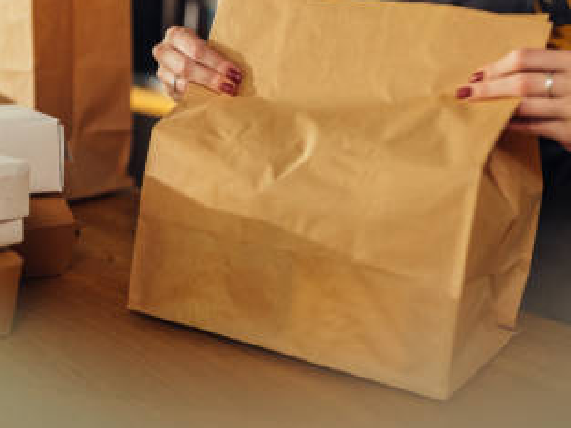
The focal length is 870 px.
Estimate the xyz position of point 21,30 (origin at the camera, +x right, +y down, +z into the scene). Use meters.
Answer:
(-0.35, -0.24, 1.11)

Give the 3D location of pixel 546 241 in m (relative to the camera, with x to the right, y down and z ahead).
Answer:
(0.31, 0.03, 1.07)

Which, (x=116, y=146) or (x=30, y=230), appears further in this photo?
(x=116, y=146)

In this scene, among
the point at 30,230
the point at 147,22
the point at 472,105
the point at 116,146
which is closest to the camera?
the point at 472,105

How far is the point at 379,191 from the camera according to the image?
2.12ft

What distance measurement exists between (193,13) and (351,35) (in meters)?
2.67

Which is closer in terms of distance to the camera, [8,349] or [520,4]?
[8,349]

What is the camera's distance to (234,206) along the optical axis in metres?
0.70

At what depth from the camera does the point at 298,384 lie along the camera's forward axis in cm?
67

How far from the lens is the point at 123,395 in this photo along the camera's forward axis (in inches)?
25.2

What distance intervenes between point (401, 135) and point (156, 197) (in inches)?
8.7

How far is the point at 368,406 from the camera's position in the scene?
647mm

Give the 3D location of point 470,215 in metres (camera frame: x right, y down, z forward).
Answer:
(0.13, 0.00, 0.62)

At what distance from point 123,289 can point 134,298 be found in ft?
0.28

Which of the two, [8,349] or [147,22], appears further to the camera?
[147,22]

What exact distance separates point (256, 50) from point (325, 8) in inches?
2.7

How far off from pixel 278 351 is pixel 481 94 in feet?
0.85

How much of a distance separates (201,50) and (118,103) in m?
0.54

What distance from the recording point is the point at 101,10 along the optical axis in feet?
3.94

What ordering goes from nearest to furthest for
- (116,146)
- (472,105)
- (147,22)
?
(472,105) < (116,146) < (147,22)

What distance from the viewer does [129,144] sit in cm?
130

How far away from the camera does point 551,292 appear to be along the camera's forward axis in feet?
3.53

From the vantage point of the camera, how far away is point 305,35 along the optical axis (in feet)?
2.36
